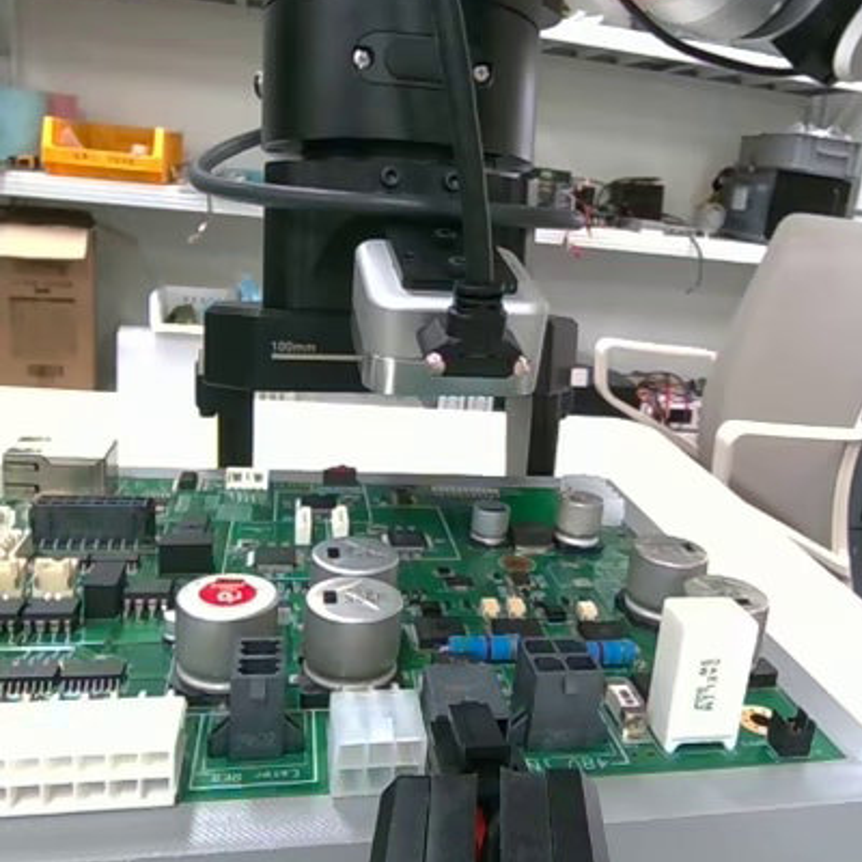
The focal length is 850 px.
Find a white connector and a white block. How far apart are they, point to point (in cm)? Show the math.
White connector: at (378, 735), depth ≈ 13.9 cm
White block: at (703, 666), depth ≈ 15.6 cm
Difference in the image plane ≈ 5.8 cm
Depth difference = 15.6 − 13.9 = 1.7 cm
Total distance = √(difference in the image plane² + depth difference²) = √(5.8² + 1.7²) = 6.0 cm
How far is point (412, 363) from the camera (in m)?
0.23
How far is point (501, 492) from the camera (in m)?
0.28
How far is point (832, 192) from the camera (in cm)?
278.7
